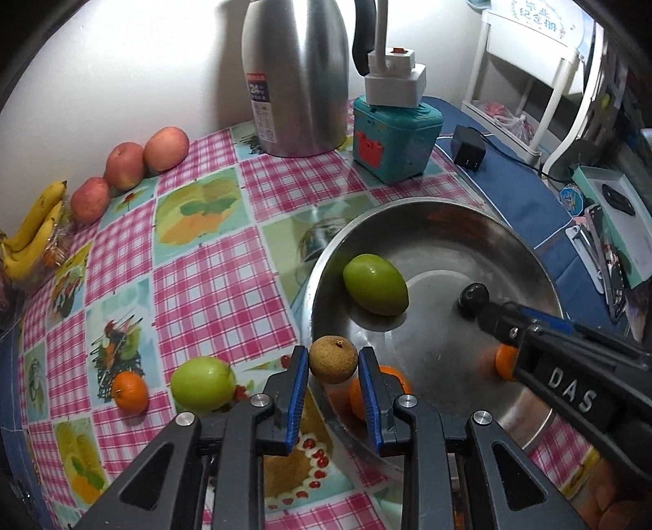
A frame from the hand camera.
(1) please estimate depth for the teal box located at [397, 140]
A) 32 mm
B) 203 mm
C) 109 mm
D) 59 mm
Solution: B) 203 mm
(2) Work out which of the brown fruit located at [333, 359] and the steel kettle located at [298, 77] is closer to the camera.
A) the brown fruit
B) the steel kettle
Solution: A) the brown fruit
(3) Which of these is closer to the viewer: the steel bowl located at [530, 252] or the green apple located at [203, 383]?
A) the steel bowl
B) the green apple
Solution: B) the green apple
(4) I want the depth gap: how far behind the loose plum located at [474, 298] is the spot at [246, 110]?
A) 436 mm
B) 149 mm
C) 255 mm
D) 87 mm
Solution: B) 149 mm
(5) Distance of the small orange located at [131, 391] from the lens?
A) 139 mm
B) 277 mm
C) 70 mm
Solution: A) 139 mm
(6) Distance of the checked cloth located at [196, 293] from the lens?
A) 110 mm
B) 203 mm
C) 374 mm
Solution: B) 203 mm
